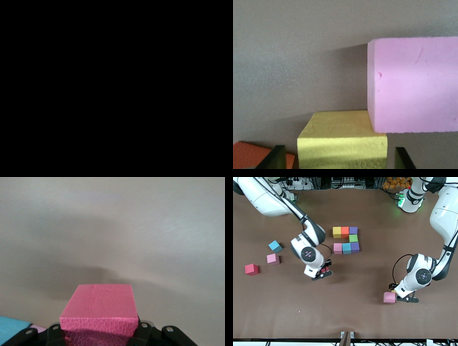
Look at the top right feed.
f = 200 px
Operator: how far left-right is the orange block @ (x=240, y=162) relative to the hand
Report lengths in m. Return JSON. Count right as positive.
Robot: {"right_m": -0.085}
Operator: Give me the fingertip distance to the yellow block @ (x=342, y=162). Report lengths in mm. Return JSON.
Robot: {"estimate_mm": 35}
